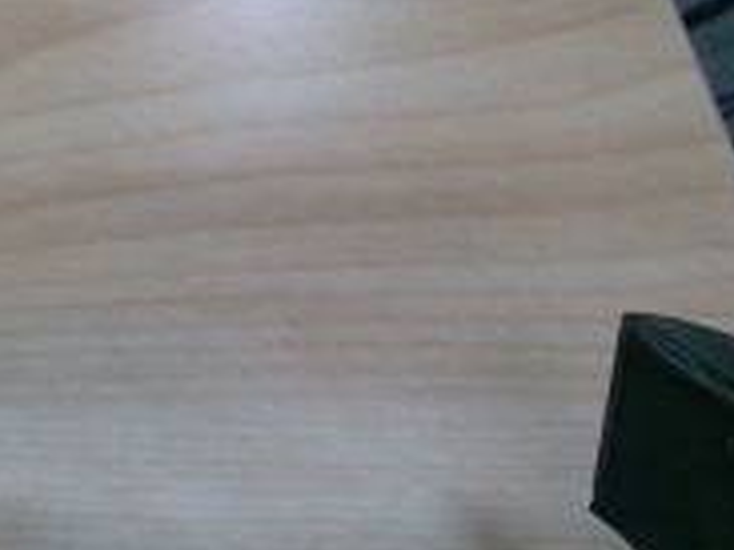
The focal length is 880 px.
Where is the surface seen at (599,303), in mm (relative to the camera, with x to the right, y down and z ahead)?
(34, 4, 140)

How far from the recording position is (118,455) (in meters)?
0.113

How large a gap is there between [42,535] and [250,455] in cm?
2.9

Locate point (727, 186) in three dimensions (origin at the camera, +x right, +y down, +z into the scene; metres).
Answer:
(0.058, -0.014, 0.158)

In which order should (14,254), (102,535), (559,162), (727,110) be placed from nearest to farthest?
(102,535) → (14,254) → (559,162) → (727,110)

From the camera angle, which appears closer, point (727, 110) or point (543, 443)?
point (543, 443)

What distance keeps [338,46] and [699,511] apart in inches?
4.18

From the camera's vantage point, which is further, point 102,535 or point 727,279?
point 727,279

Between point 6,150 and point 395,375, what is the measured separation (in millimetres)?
73

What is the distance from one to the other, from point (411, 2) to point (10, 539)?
0.121 meters

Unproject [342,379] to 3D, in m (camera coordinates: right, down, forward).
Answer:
(-0.004, 0.015, 0.126)

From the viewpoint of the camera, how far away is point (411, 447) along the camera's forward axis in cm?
12.2

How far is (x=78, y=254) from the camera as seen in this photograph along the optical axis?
0.424 feet

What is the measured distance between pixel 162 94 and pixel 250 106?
0.051 ft

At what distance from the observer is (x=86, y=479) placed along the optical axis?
11.1 centimetres

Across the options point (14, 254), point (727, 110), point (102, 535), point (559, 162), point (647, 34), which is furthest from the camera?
point (727, 110)

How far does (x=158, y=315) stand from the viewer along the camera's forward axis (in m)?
0.126

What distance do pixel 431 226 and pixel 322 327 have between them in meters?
0.026

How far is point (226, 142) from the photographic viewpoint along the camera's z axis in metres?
0.146

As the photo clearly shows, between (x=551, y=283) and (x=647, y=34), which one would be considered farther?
(x=647, y=34)

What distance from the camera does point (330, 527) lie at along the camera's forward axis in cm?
11.4

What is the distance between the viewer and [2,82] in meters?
0.146

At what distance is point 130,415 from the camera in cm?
11.7
